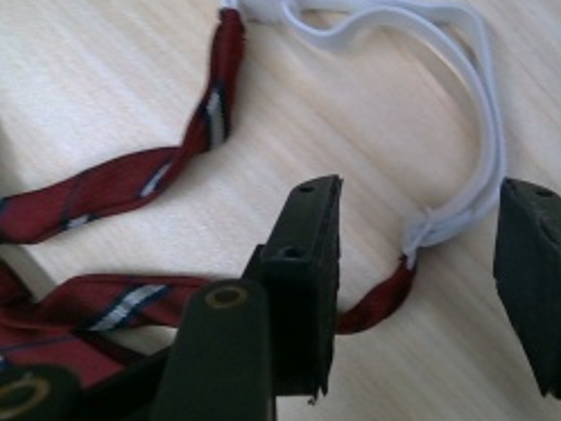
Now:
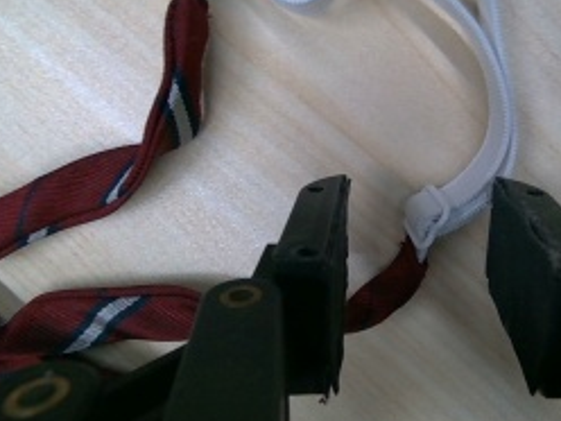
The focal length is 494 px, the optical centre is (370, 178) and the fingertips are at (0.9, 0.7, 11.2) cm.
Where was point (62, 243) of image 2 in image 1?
[97, 231]
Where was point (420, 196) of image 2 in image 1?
[418, 205]
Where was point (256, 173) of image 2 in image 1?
[275, 177]
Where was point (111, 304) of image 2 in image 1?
[138, 290]
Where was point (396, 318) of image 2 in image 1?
[395, 319]
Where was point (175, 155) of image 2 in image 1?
[205, 157]
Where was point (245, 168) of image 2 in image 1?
[266, 172]
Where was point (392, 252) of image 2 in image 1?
[392, 256]
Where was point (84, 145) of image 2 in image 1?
[127, 145]
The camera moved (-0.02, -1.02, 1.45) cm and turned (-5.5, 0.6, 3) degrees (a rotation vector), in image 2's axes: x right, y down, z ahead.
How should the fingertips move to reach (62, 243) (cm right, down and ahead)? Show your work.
In image 1: (97, 231)
Lens distortion: small
Corrected for the turn = (97, 231) rotated by (5.5, -0.6, -3) degrees = (94, 198)
Shift in y = 198 - 243 = -45 px
Pixels from centre = 198 - 178 = 20 px
Depth = (focal length * move down - pixels from centre * move ahead) / shift = (494 * (-1.02) - 20 * 1.45) / (-45) = (-503.88 - 29) / (-45) = -532.88 / (-45) = 11.8 cm
Right of the camera = (x - centre x) * depth / focal length = (62 - 370) * 11.8 / 494 = -7.4 cm
Down from the camera = (y - centre y) * depth / focal length = (243 - 178) * 11.8 / 494 = 1.6 cm
From the fingertips = (right, down, depth) - fingertips = (-7.4, 1.6, 11.8) - (0.9, 0.7, 11.2) = (-8.3, 0.9, 0.6) cm
Between the fingers? no
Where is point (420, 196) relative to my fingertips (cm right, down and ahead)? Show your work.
In image 1: (418, 205)
Lens distortion: small
Corrected for the turn = (418, 205) rotated by (5.5, -0.6, -3) degrees = (413, 155)
Shift in y = 155 - 196 = -41 px
Pixels from centre = 155 - 178 = -23 px
Depth = (focal length * move down - pixels from centre * move ahead) / shift = (494 * (-1.02) - (-23) * 1.45) / (-41) = (-503.88 - (-33.35)) / (-41) = -470.53 / (-41) = 11.5 cm
Right of the camera = (x - centre x) * depth / focal length = (420 - 370) * 11.5 / 494 = 1.2 cm
Down from the camera = (y - centre y) * depth / focal length = (196 - 178) * 11.5 / 494 = 0.4 cm
From the fingertips = (right, down, depth) - fingertips = (1.2, 0.4, 11.5) - (0.9, 0.7, 11.2) = (0.3, -0.3, 0.3) cm
Between the fingers? yes
